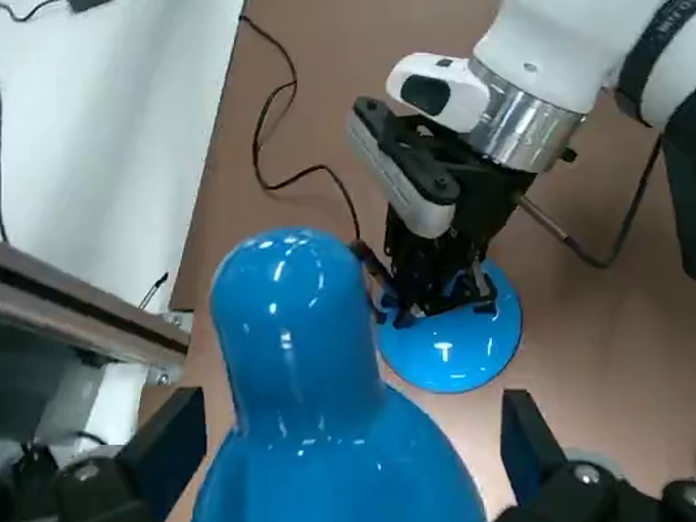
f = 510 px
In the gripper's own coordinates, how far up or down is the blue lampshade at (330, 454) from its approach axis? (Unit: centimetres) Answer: The gripper should go 2.3cm down.
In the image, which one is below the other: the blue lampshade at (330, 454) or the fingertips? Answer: In the image, the blue lampshade at (330, 454) is below the fingertips.
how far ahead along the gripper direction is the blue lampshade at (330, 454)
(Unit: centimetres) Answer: 0.6cm or so.
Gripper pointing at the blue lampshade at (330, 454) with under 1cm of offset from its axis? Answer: no
